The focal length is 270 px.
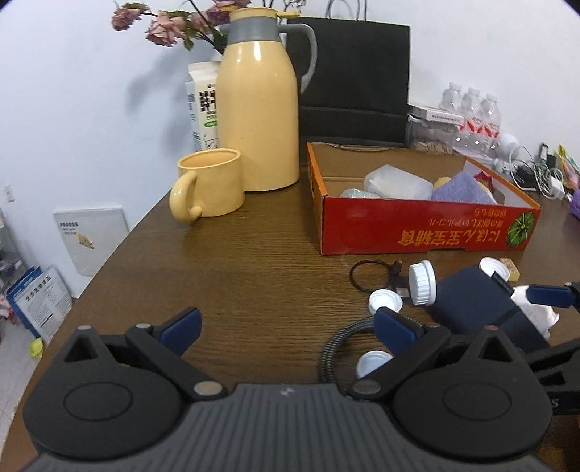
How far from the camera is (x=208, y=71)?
1.400 ft

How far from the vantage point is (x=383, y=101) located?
1.566 feet

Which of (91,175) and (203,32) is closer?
(203,32)

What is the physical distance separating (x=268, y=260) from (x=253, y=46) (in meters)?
0.321

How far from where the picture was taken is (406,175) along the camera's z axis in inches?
14.03

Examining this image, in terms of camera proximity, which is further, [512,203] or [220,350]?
[512,203]

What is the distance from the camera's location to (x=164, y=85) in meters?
0.575

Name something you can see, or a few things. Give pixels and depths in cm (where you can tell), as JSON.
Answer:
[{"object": "yellow mug", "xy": [210, 183], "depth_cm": 35.0}, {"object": "black paper bag", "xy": [355, 73], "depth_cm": 45.5}, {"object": "tall yellow thermos", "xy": [257, 102], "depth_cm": 36.7}, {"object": "cable", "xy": [330, 352]}]

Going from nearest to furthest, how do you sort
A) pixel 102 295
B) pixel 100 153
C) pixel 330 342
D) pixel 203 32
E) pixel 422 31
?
pixel 330 342 < pixel 102 295 < pixel 203 32 < pixel 422 31 < pixel 100 153

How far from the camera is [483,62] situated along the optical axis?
461mm

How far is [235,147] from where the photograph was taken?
1.330 ft

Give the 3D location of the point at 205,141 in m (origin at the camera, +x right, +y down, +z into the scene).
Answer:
(-0.160, -0.197, 0.484)

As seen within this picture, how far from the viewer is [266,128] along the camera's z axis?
39.1 cm

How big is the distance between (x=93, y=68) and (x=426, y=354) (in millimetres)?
954

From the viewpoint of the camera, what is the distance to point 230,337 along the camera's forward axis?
0.209m

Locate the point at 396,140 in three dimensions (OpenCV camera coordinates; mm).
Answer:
(231, -218, 516)

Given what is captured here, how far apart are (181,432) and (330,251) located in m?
0.262

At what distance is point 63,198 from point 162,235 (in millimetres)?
841
